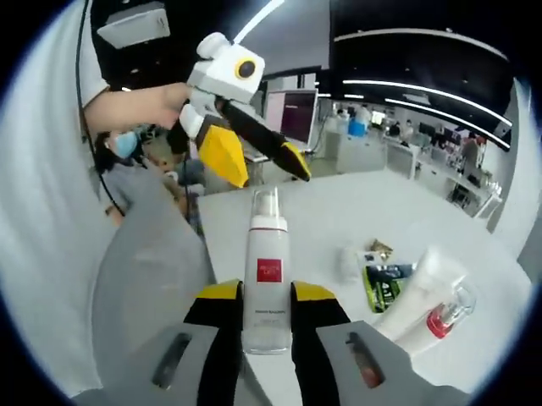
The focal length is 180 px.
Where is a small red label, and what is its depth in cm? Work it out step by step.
Position in the image: (266, 275)
Endpoints: (257, 270), (281, 270)
Span in the image = 281 - 257 = 24 px
Real span ≈ 1.4 cm
Depth = focal length × real span / span in the image = 180 × 1.4 / 24 = 10.5 cm
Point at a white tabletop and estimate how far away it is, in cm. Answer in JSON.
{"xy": [373, 203], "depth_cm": 59.3}
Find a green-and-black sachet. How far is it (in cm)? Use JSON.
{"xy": [385, 283], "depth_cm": 28.1}
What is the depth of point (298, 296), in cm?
8.8
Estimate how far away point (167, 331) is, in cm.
5.1
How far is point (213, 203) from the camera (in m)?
0.559
